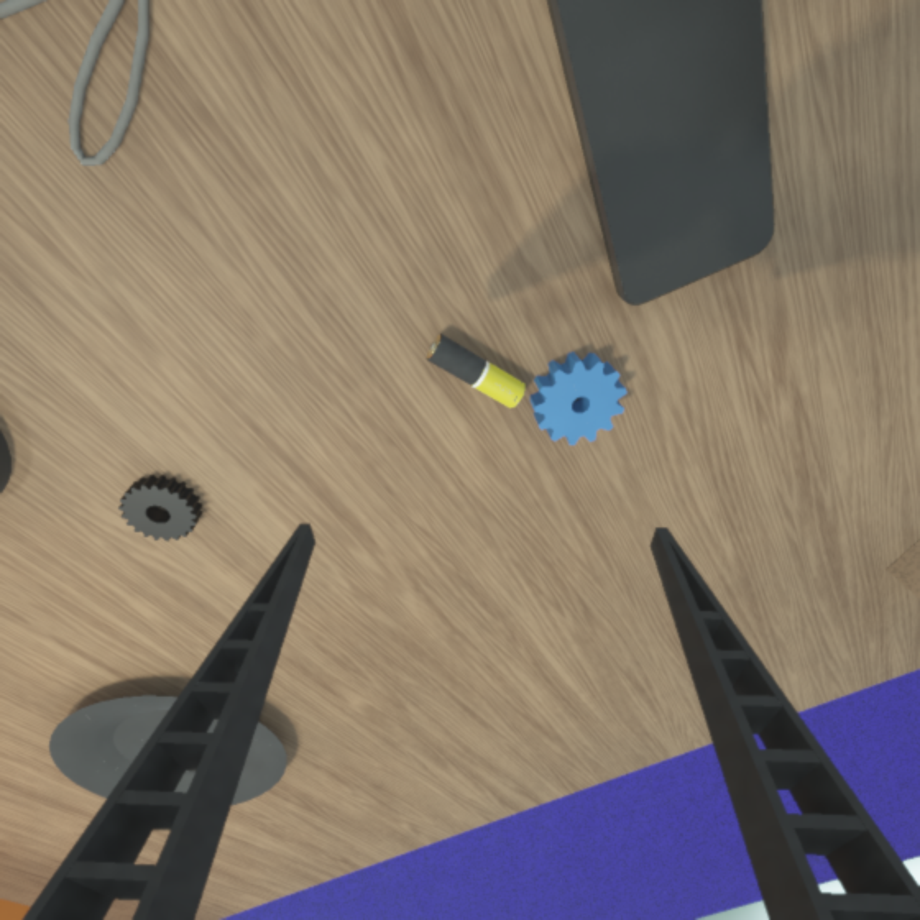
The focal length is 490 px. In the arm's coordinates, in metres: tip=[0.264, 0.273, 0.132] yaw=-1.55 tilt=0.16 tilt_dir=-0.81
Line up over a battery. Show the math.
Battery: pixel (475, 370)
Where the gripper would land: (451, 371)
Error right in the picture: about 0.010 m
Error up in the picture: about 0.006 m
Picture right, in the arm's axes = (cos(yaw), sin(yaw)) = (cos(-1.55), sin(-1.55)) = (0.021, -1.000)
Picture up, in the arm's axes = (-sin(yaw), cos(yaw)) = (1.000, 0.021)
Move = error right * picture right + error up * picture up = 0.010 * (0.021, -1.000) + 0.006 * (1.000, 0.021) = (0.006, -0.010) m
New position = tip + move = (0.264, 0.273) + (0.006, -0.010) = (0.270, 0.263) m
Length of the move = sqrt(0.006^2 + (-0.010)^2) = 0.012 m
Lined up already (within 0.02 m)? 0.012 < 0.02, so yes
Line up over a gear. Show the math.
Gear: pixel (570, 386)
Where the gripper would land: (451, 371)
Error right in the picture: about 0.058 m
Error up in the picture: about -0.005 m
Picture right, in the arm's axes = (cos(yaw), sin(yaw)) = (cos(-1.55), sin(-1.55)) = (0.021, -1.000)
Picture up, in the arm's axes = (-sin(yaw), cos(yaw)) = (1.000, 0.021)
Move = error right * picture right + error up * picture up = 0.058 * (0.021, -1.000) + (-0.005) * (1.000, 0.021) = (-0.004, -0.058) m
New position = tip + move = (0.264, 0.273) + (-0.004, -0.058) = (0.260, 0.215) m
Length of the move = sqrt((-0.004)^2 + (-0.058)^2) = 0.058 m
Lined up already (within 0.02 m)? 0.058 >= 0.02, so no
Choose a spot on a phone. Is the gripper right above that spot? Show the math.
Phone: pixel (671, 133)
Where the gripper would land: (451, 371)
Error right in the picture: about 0.089 m
Error up in the picture: about 0.098 m
Picture right, in the arm's axes = (cos(yaw), sin(yaw)) = (cos(-1.55), sin(-1.55)) = (0.021, -1.000)
Picture up, in the arm's axes = (-sin(yaw), cos(yaw)) = (1.000, 0.021)
Move = error right * picture right + error up * picture up = 0.089 * (0.021, -1.000) + 0.098 * (1.000, 0.021) = (0.100, -0.087) m
New position = tip + move = (0.264, 0.273) + (0.100, -0.087) = (0.364, 0.186) m
Length of the move = sqrt(0.100^2 + (-0.087)^2) = 0.133 m
Lined up (within 0.02 m)? 0.133 >= 0.02, so no
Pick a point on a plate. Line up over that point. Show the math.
Plate: pixel (122, 731)
Where the gripper would land: (451, 371)
Error right in the picture: about -0.266 m
Error up in the picture: about -0.284 m
Picture right, in the arm's axes = (cos(yaw), sin(yaw)) = (cos(-1.55), sin(-1.55)) = (0.021, -1.000)
Picture up, in the arm's axes = (-sin(yaw), cos(yaw)) = (1.000, 0.021)
Move = error right * picture right + error up * picture up = -0.266 * (0.021, -1.000) + (-0.284) * (1.000, 0.021) = (-0.290, 0.260) m
New position = tip + move = (0.264, 0.273) + (-0.290, 0.260) = (-0.026, 0.533) m
Length of the move = sqrt((-0.290)^2 + 0.260^2) = 0.389 m
Lined up already (within 0.02 m)? 0.389 >= 0.02, so no
